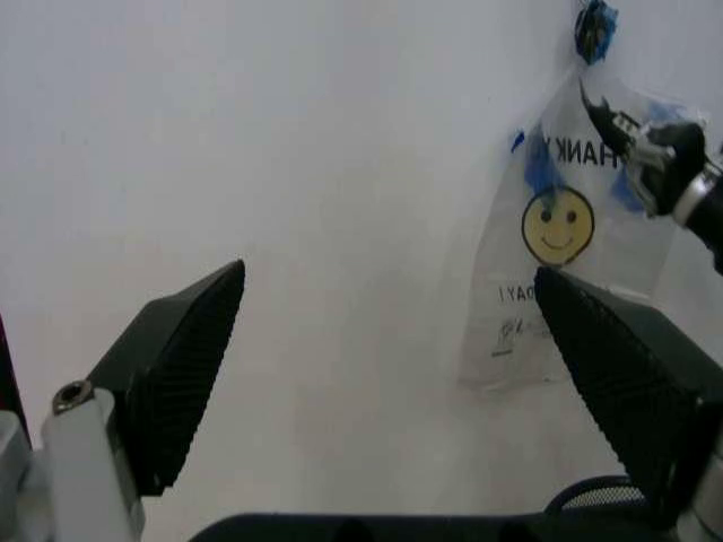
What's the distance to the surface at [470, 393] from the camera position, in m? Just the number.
0.567
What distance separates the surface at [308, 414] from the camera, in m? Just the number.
0.549
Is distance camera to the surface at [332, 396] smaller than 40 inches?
Yep.
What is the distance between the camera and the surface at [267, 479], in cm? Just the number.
56.6
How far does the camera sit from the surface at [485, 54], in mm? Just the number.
472
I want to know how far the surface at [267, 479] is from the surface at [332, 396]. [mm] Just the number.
146
